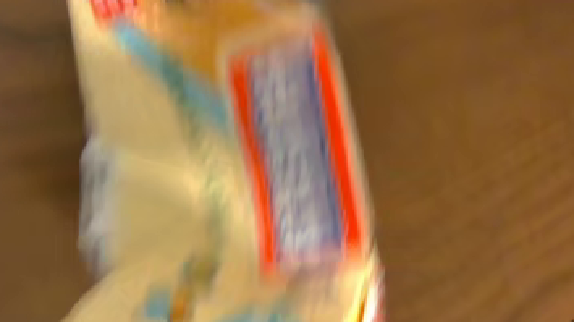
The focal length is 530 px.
Depth comparison of the surface at (516,220) and the surface at (136,157): the farther is the surface at (516,220).
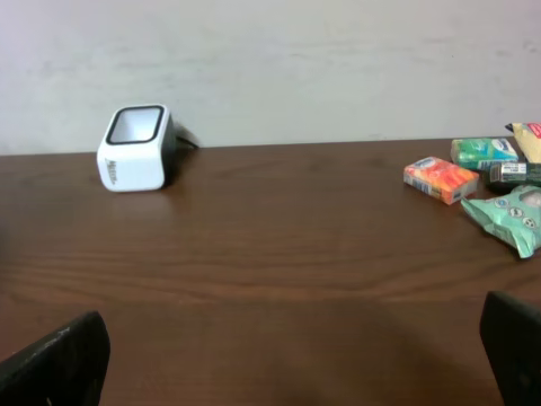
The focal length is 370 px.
Depth comparison of the orange pack seen at (441,178) and the surface at (173,337): the farther is the orange pack seen at (441,178).
